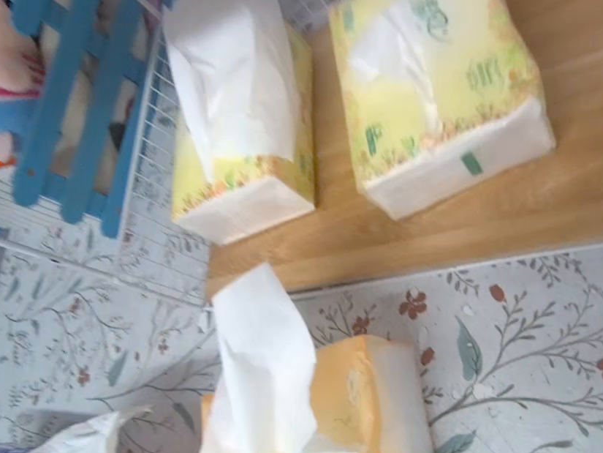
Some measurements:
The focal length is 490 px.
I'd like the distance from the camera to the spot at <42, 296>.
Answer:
21.9 inches
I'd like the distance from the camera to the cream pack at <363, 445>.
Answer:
8.1 inches
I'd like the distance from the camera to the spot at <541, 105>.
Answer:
8.5 inches
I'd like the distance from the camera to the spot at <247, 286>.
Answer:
9.0 inches
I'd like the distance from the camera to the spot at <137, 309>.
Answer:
17.4 inches
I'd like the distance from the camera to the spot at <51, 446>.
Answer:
12.2 inches
